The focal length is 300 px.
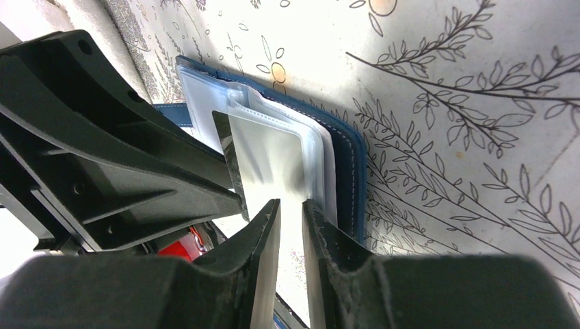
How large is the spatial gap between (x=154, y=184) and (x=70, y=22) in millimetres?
251

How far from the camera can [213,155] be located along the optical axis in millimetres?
171

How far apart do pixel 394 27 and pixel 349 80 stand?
0.078 ft

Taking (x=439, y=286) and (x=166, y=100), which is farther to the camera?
(x=166, y=100)

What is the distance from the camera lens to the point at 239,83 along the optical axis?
147mm

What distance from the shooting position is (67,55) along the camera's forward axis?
141 mm

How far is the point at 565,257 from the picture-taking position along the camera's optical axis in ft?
0.235

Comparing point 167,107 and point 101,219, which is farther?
point 167,107

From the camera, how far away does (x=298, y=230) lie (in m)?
0.173

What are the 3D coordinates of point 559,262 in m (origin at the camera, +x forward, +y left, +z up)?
(0.073, -0.067, -0.024)

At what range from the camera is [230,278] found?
4.3cm

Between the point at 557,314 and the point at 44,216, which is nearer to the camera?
the point at 557,314

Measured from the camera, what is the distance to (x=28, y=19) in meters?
0.282

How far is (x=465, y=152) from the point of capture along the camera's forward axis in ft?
0.261

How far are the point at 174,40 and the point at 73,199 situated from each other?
0.121 meters

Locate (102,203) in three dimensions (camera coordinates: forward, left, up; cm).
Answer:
(15.5, 10.0, -1.9)

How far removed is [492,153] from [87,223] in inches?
6.96
